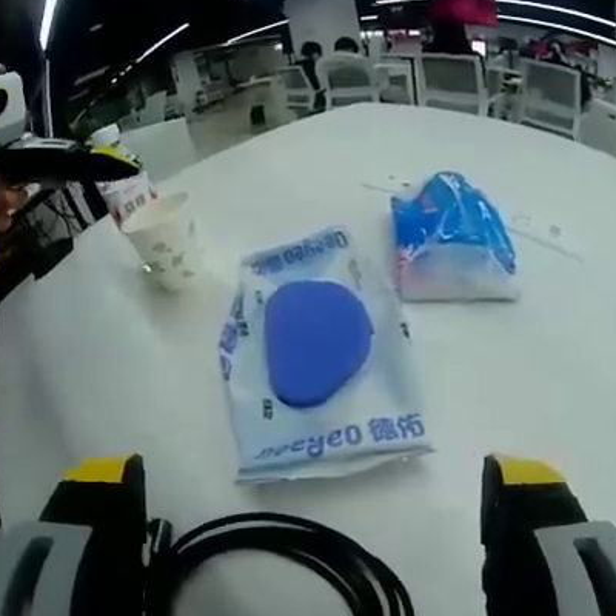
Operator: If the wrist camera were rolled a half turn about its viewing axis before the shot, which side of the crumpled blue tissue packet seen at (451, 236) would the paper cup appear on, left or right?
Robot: Right.
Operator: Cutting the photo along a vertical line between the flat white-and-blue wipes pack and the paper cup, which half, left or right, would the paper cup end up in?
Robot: Left.
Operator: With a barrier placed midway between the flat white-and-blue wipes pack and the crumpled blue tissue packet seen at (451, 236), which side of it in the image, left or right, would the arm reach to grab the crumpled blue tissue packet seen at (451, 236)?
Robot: Right.
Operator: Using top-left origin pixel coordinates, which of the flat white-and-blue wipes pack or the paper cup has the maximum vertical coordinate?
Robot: The flat white-and-blue wipes pack.
